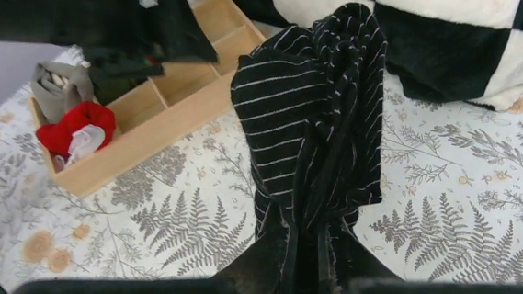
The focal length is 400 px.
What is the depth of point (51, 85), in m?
0.492
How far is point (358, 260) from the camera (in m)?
0.088
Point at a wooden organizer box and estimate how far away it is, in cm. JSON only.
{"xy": [162, 115], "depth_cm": 48.2}
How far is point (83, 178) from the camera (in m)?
0.481
